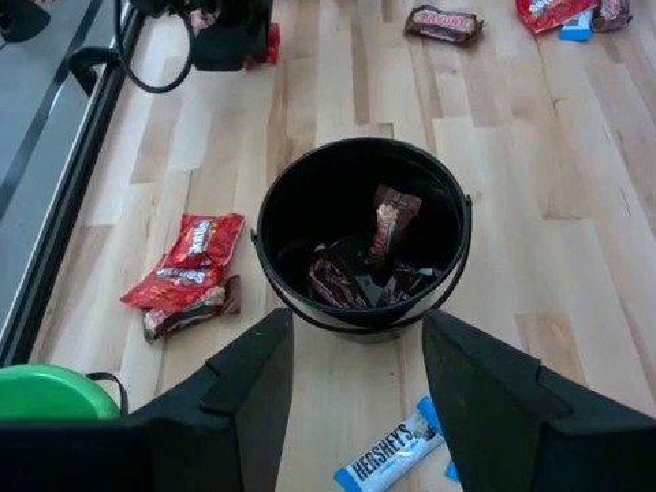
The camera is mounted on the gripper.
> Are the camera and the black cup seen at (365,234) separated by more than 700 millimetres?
no
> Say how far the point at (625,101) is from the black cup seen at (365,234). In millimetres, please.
327 millimetres
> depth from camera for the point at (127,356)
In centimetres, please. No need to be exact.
40 centimetres
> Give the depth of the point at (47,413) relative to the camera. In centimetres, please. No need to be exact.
29 centimetres
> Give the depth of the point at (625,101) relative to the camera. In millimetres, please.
480 millimetres
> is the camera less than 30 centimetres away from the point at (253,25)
no
